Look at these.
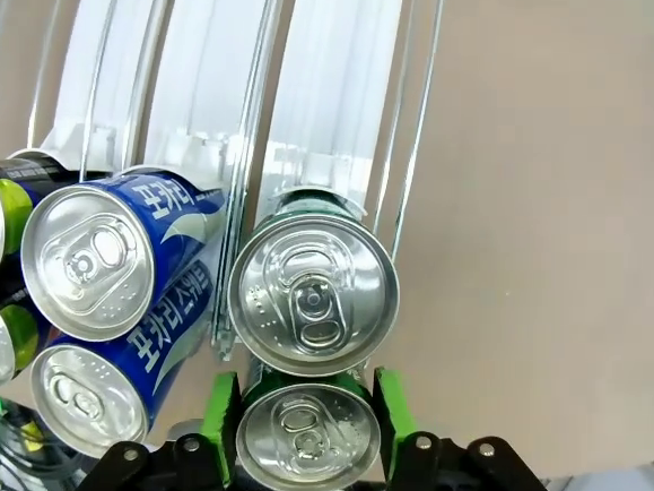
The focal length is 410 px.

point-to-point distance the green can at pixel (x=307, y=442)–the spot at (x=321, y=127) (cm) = 17.9
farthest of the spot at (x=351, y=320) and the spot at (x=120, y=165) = spot at (x=120, y=165)
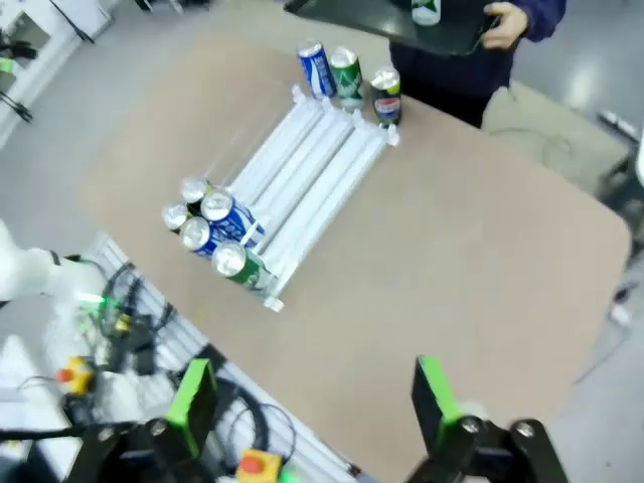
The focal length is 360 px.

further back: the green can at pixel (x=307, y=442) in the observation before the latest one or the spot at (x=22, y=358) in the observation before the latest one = spot at (x=22, y=358) in the observation before the latest one
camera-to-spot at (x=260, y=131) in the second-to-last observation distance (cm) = 23.9
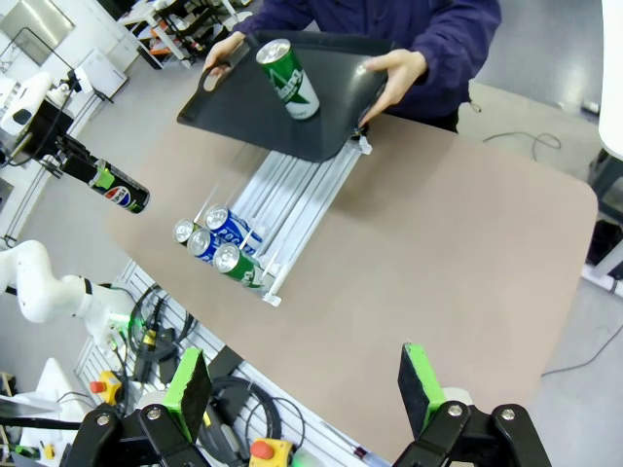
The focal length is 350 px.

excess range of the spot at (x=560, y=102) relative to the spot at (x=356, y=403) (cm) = 97.4
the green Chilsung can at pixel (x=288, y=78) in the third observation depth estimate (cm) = 48.5
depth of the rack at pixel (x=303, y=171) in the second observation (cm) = 66.4
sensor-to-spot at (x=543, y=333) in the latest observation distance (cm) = 46.9
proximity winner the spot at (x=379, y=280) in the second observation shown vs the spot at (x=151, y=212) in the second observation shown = spot at (x=379, y=280) in the second observation shown
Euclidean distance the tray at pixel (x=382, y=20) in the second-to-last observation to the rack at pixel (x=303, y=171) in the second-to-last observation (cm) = 32.7
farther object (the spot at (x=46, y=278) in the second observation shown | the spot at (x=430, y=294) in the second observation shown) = spot at (x=46, y=278) in the second observation shown
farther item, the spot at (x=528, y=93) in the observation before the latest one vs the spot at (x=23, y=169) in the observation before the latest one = spot at (x=23, y=169) in the observation before the latest one
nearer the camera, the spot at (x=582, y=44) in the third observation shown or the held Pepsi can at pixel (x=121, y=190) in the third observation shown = held Pepsi can at pixel (x=121, y=190) in the third observation shown
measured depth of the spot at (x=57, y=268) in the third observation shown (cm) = 265.3
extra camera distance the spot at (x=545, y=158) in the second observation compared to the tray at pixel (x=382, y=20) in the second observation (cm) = 89.8
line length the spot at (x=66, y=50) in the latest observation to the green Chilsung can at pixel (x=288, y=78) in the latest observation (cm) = 436.4
